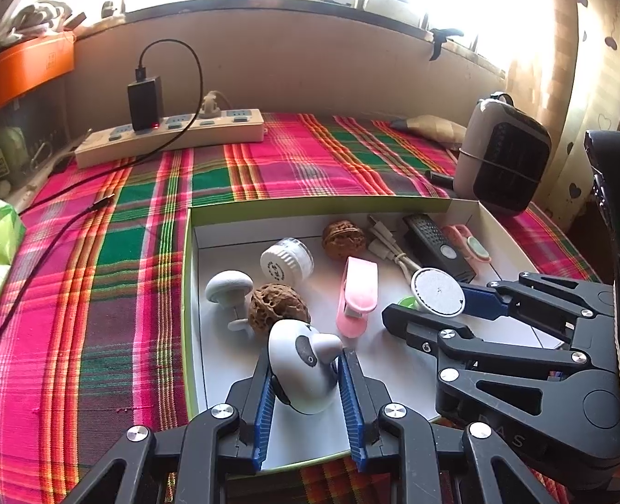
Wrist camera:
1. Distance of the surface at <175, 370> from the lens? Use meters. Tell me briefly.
Looks like 0.122 m.
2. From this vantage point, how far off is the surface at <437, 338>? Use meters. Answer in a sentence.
I'd estimate 0.111 m.
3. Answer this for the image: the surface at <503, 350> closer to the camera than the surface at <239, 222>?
yes
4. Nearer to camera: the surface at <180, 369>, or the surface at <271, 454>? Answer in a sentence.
The surface at <271, 454> sits closer.
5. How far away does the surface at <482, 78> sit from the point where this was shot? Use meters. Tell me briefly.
Roughly 0.474 m from the viewpoint.
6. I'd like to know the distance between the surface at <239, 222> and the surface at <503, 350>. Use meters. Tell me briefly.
~0.158 m
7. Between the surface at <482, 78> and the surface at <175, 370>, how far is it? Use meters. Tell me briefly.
Best guess: 0.748 m.
